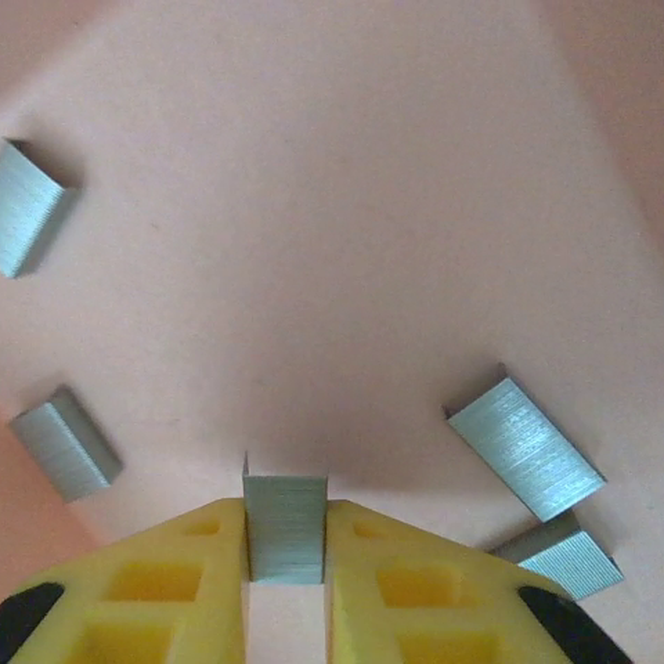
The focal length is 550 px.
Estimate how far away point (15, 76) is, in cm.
8.6
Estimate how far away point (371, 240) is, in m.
0.087
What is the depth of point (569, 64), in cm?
7.4
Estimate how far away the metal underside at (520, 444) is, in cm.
9.2
